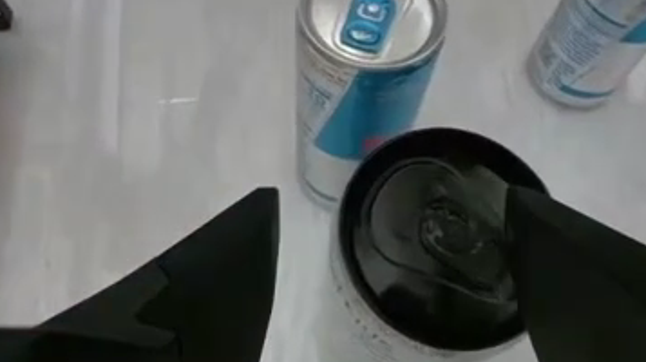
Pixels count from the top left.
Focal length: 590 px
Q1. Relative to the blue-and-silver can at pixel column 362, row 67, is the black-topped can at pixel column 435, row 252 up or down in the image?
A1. Down.

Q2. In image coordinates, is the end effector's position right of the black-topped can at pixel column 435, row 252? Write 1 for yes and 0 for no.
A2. 0

